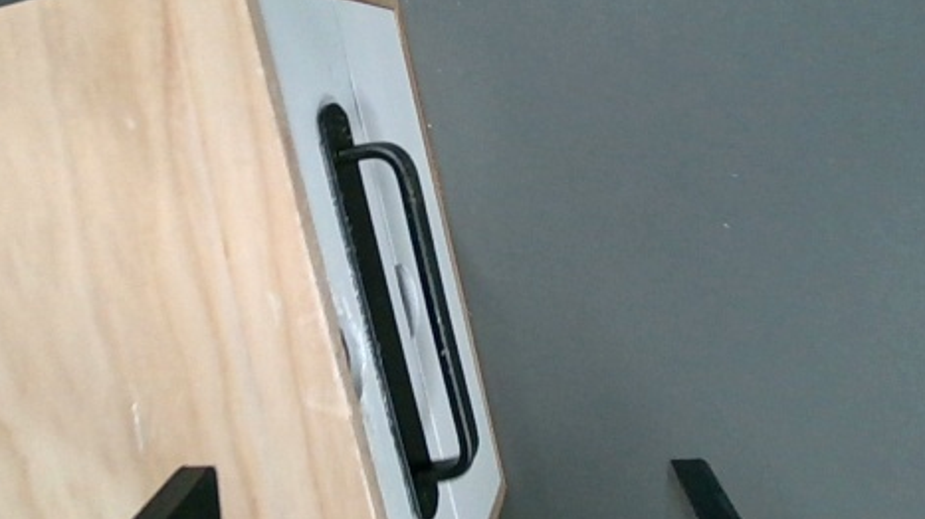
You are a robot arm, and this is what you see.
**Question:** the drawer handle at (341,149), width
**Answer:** 0.037 m

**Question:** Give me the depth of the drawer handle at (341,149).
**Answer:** 0.344 m

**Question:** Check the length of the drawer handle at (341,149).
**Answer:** 0.166 m

